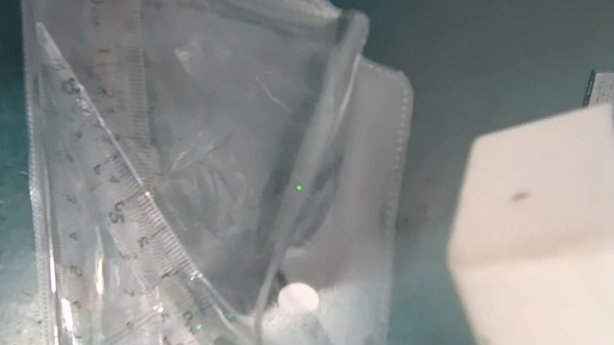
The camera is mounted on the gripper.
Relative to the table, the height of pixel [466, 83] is 0 in.
